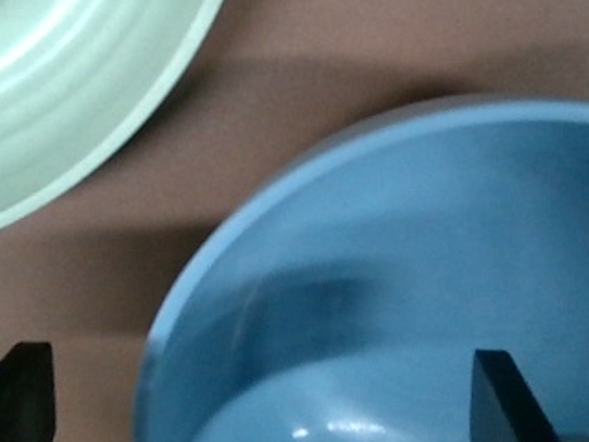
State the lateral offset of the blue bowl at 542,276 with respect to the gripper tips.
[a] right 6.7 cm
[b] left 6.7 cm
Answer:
a
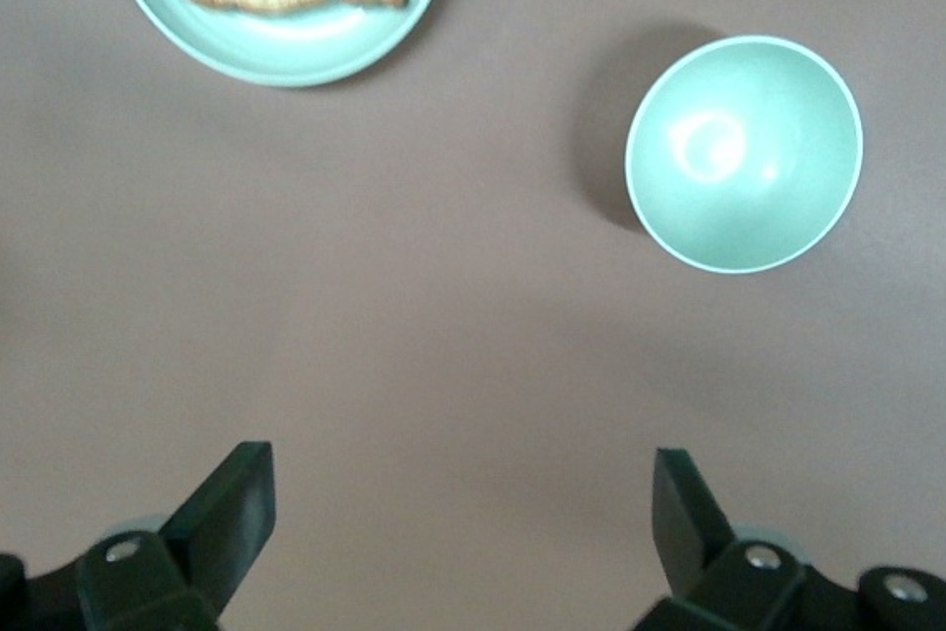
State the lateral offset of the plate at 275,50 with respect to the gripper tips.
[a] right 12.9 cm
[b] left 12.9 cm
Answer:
b
